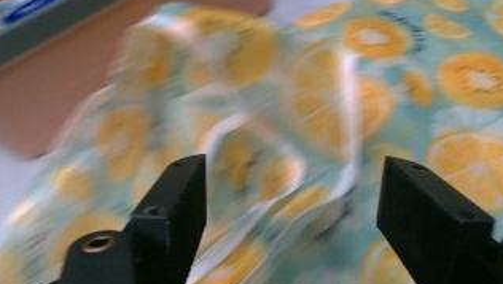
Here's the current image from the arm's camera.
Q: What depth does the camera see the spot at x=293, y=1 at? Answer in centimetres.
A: 29.1 centimetres, roughly.
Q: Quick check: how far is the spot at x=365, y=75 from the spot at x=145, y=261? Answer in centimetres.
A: ~17.1 centimetres
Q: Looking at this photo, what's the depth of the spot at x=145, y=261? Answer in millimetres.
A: Around 70 millimetres.
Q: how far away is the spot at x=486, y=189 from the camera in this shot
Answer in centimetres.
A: Around 15.6 centimetres.
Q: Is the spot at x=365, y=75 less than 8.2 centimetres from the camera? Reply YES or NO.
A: NO
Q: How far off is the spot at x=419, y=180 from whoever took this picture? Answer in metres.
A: It's roughly 0.084 metres from the lens.
